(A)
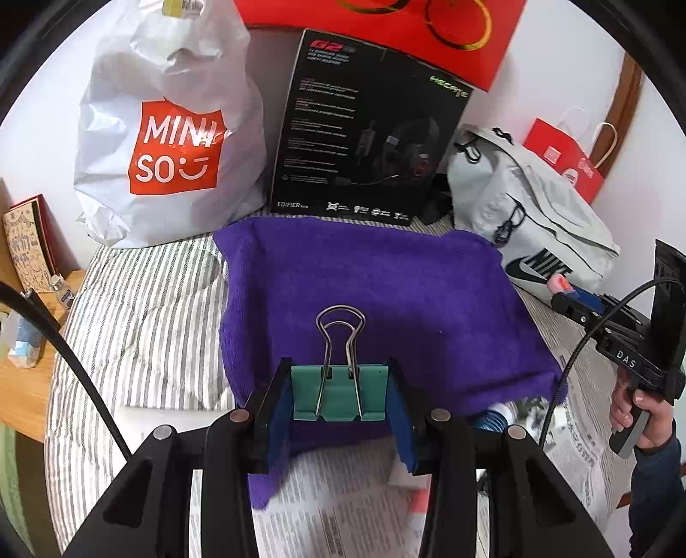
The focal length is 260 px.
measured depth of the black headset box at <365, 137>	260 millimeters.
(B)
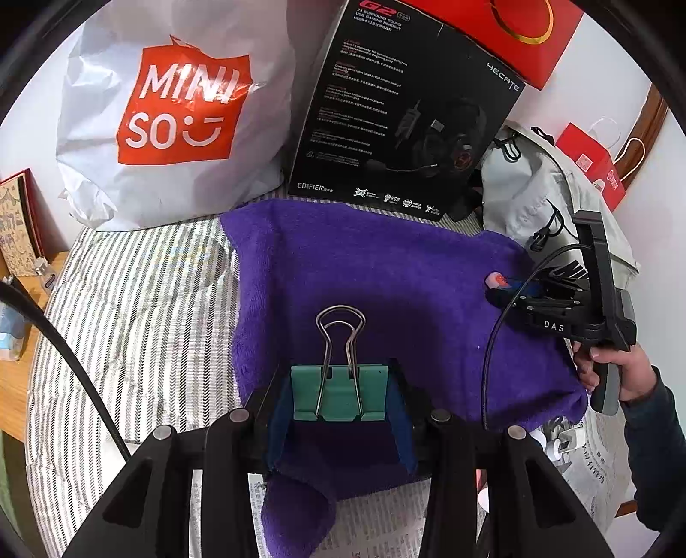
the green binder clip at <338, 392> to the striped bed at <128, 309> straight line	165 millimeters.
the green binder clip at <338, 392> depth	107 millimeters.
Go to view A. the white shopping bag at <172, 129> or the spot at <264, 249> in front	The white shopping bag at <172, 129>.
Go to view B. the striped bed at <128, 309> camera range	150 millimeters.
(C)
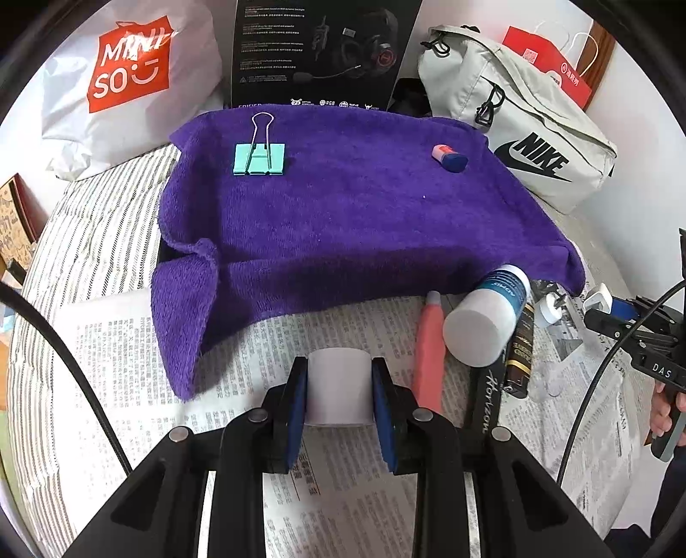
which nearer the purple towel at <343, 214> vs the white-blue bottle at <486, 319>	The white-blue bottle.
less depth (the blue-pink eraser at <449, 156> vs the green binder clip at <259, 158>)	The green binder clip.
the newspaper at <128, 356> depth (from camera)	108 millimeters.
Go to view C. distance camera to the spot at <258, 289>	114 millimeters.
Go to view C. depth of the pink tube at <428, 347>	134 millimeters.
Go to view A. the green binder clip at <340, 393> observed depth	106 millimeters.
